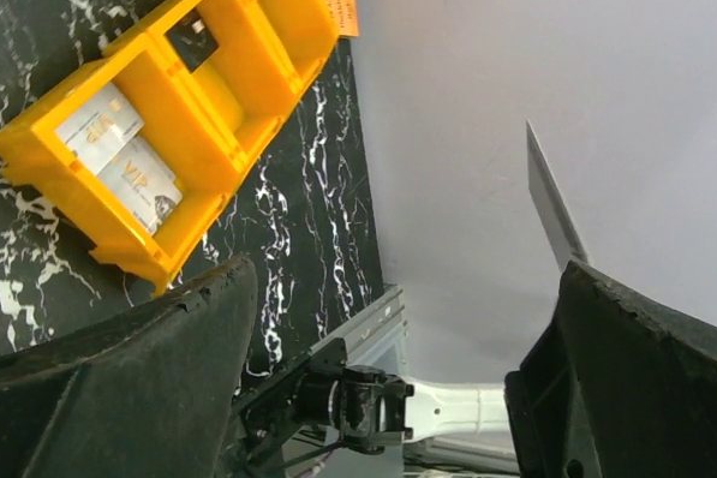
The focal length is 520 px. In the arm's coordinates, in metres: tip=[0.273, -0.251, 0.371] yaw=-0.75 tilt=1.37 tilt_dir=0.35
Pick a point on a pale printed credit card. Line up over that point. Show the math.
Pale printed credit card: at (103, 124)
Going straight down, the gripper lands: left of the picture
Gap right in the picture ~ 0.121 m
Gap up in the picture ~ 0.120 m
Picture right, in the arm's axes = (cos(yaw), sin(yaw)) = (cos(-0.75), sin(-0.75)) = (0.732, -0.682)
Picture up, in the arm's axes = (-sin(yaw), cos(yaw)) = (0.682, 0.732)
Move = gap right * picture right + gap up * picture up = 0.121 * (0.732, -0.682) + 0.120 * (0.682, 0.732) = (0.170, 0.005) m
Goal = tip + move = (0.273, -0.251) + (0.170, 0.005) = (0.443, -0.246) m
Distance to move = sqrt(0.170**2 + 0.005**2) = 0.170 m
Lined up before moving (within 0.02 m)? 0.170 >= 0.02, so no
